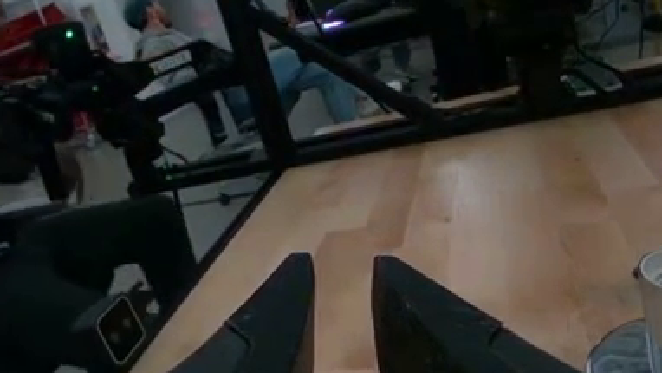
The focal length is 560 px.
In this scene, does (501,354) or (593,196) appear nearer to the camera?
(501,354)

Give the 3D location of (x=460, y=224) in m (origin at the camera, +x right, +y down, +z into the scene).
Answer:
(0.117, 0.035, 0.532)

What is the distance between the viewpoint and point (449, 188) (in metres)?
0.620

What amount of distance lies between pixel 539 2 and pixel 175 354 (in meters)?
0.465

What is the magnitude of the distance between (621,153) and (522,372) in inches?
23.00

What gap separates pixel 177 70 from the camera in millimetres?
868

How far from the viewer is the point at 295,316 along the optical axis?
0.257ft

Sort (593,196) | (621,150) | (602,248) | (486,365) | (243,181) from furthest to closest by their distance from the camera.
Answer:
(243,181) → (621,150) → (593,196) → (602,248) → (486,365)

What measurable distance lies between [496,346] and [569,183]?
52.2cm

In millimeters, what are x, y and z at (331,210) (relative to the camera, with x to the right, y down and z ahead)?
(0, 27, 647)

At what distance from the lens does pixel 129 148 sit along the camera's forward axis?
87.3 centimetres

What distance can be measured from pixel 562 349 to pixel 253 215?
17.21 inches

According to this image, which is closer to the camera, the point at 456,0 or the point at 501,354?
the point at 501,354

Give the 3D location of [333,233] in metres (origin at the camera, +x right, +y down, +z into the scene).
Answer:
(0.001, 0.048, 0.587)

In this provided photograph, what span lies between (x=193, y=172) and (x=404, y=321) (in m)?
0.821

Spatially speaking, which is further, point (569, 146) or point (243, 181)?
point (243, 181)

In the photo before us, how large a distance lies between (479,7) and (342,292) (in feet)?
1.031

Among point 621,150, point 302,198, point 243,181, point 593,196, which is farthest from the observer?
point 243,181

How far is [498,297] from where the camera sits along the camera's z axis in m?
0.407

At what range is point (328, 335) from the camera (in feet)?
1.372

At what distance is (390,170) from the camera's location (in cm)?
72.1

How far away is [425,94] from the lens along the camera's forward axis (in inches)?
29.94

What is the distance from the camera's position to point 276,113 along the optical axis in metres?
0.786
